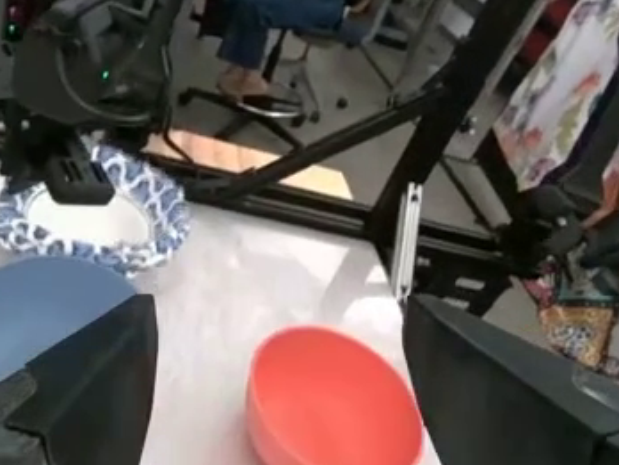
**I want to know how far the spot at (527,444) is from the camera. Tell me briefly.**
Close to 0.074 m.

**Which of the two, the spot at (114,173) or the spot at (534,125), is further from the camera? Tell me briefly.**
The spot at (534,125) is deeper.

**Tell me which of the spot at (562,107) and the spot at (132,47) is more distant from the lens. Tell me briefly.**
The spot at (562,107) is the farther one.

**is the spot at (598,61) closer than 7 m to the camera**
yes

**Looking at this photo, what's the depth of the spot at (125,72)? Tell me briefly.**
Roughly 0.400 m from the viewpoint.

